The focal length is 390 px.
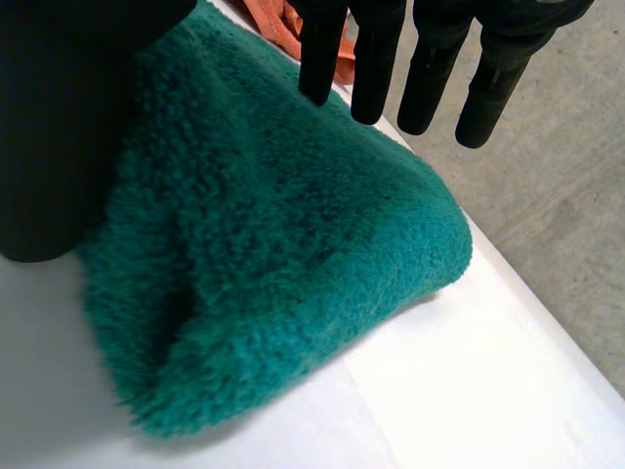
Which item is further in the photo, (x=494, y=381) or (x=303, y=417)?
(x=494, y=381)

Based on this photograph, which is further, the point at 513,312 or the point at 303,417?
the point at 513,312

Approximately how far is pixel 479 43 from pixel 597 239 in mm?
378

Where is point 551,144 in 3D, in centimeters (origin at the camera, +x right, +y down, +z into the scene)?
(37.0, -13.3, 58.3)

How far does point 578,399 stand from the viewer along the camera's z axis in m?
0.33

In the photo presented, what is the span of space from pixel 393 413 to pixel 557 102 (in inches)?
24.46

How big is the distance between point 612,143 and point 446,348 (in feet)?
1.70

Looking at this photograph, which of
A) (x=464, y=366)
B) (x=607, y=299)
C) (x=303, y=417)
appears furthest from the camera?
(x=607, y=299)

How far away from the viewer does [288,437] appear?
10.7cm

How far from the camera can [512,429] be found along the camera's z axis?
0.20 m

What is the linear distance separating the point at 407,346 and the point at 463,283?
0.15m

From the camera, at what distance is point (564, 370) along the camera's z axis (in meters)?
0.36

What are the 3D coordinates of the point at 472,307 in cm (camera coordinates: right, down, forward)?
(12.2, 5.7, 28.7)

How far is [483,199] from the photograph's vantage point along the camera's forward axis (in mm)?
637

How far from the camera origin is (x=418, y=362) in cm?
17.8

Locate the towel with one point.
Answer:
[283,226]

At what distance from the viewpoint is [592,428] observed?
0.29 m

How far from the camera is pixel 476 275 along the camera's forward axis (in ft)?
1.20
